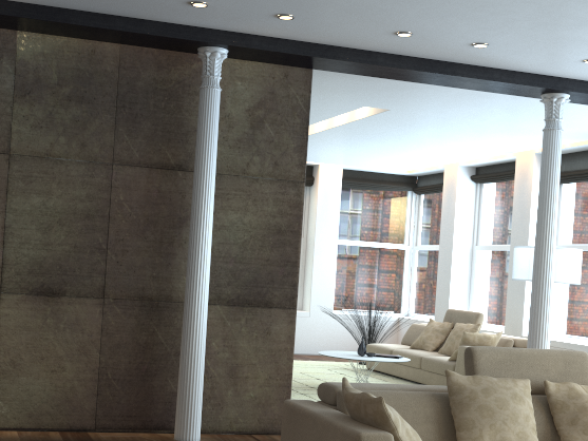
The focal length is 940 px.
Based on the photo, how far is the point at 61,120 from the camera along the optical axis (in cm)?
679

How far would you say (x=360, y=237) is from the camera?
50.7 feet

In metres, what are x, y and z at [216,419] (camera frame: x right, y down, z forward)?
(-0.59, 1.54, 7.14)

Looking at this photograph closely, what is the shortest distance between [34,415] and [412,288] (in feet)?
32.0

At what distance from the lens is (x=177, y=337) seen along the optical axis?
278 inches

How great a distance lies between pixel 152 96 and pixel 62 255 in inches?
54.2

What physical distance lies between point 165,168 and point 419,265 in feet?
29.6

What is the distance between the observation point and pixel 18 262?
6649 mm

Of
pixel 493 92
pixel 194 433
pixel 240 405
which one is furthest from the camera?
pixel 493 92

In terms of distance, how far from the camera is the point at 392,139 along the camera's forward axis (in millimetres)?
11742

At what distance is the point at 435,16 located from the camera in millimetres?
6201

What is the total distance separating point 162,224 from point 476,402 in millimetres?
2984

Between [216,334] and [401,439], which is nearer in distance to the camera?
[401,439]

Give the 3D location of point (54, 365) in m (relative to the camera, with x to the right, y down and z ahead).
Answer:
(-1.76, 1.06, 6.72)

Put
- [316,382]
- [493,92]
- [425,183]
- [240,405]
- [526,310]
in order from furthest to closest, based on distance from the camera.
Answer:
1. [425,183]
2. [526,310]
3. [316,382]
4. [493,92]
5. [240,405]

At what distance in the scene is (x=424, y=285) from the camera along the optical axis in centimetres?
1525

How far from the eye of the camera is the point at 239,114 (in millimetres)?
7278

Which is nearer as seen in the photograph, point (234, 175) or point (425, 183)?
point (234, 175)

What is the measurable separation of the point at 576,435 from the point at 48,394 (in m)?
3.67

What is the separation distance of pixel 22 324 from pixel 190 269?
129 cm

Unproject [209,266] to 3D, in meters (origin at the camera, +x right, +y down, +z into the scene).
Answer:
(-0.62, 0.34, 6.88)

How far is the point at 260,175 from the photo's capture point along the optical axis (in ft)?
24.0

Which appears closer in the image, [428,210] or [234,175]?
[234,175]
